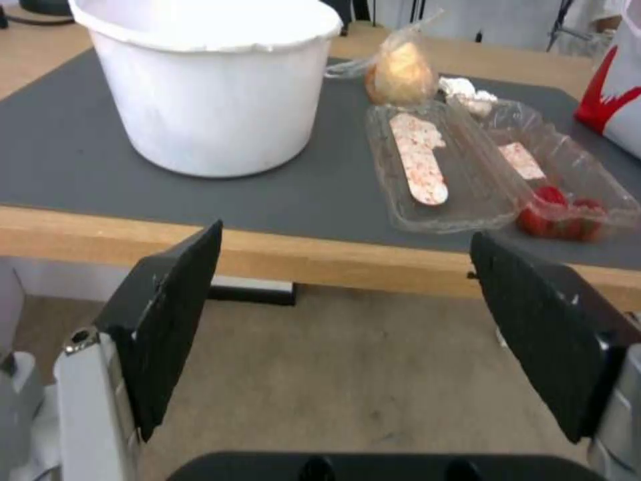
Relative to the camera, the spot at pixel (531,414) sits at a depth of 107.1 centimetres.
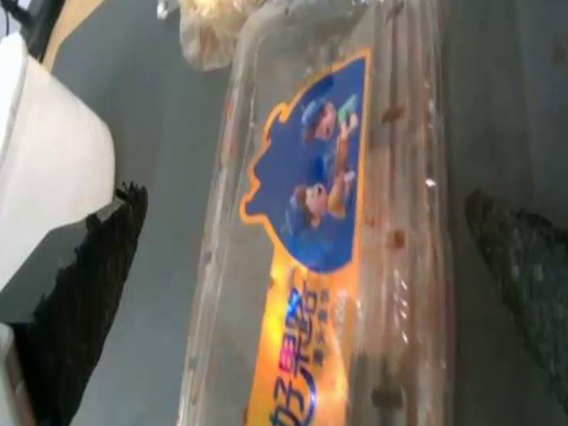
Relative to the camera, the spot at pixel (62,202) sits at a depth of 27.0 centimetres.
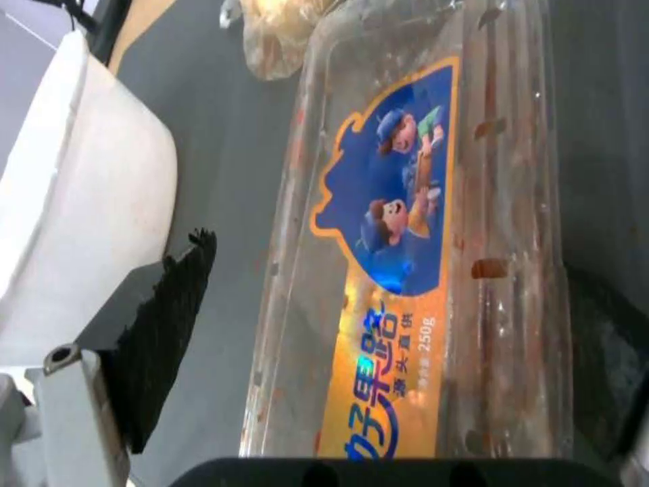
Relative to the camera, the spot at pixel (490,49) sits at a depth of 10.7 centimetres.
